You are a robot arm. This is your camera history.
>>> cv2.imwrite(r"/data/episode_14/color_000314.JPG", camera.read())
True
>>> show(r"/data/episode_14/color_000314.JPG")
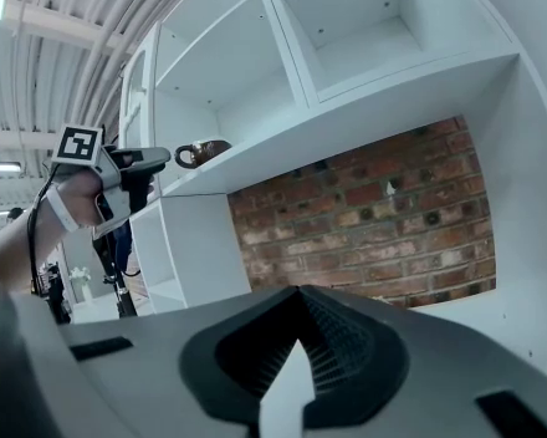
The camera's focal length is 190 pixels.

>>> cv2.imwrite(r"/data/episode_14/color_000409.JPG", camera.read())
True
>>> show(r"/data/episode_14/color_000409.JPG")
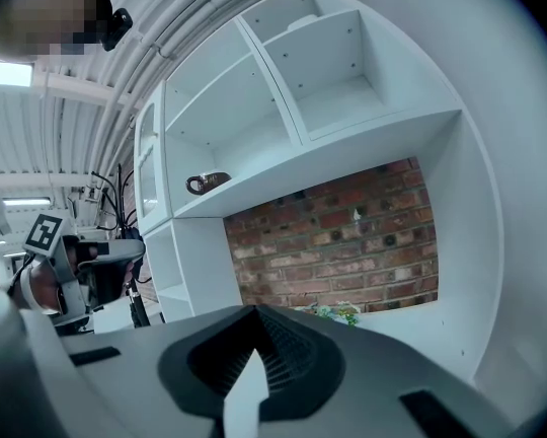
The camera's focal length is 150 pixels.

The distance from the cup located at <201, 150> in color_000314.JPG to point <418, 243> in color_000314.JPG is 58.5 cm.
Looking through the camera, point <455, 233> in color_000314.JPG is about 36.2 cm away.
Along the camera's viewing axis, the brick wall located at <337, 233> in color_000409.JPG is 51.9 cm out.
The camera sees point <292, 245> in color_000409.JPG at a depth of 58.7 cm.
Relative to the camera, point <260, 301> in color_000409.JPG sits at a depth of 65.0 cm.
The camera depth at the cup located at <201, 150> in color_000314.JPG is 37.1 cm.
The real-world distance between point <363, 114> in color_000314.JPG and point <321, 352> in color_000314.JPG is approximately 27.7 cm.
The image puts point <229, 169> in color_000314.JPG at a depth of 36.8 cm.
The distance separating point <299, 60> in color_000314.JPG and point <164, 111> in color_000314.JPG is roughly 44.6 cm.
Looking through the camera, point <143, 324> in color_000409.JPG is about 54.3 cm away.
